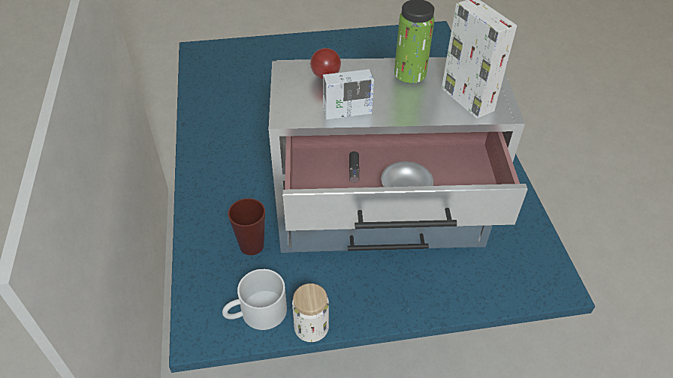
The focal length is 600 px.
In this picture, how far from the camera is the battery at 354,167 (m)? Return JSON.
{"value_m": 1.09}
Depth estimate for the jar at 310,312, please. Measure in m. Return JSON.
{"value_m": 1.06}
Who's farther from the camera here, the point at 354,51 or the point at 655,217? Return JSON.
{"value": "point at 655,217"}
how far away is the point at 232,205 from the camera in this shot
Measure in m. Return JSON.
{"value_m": 1.22}
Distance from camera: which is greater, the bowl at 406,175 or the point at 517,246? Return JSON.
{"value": "point at 517,246"}
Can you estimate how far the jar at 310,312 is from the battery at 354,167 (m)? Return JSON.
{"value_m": 0.27}
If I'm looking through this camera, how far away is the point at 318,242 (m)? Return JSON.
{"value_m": 1.24}
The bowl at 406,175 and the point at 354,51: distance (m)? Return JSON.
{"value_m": 0.80}
